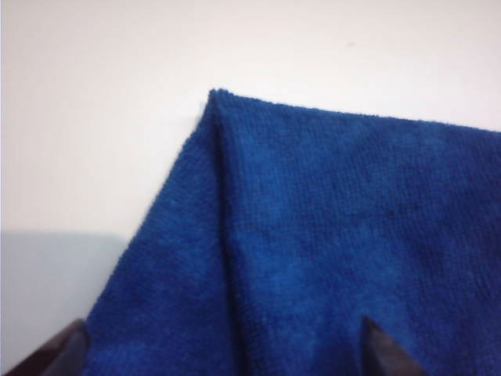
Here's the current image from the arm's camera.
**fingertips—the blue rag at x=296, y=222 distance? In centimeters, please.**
4.7

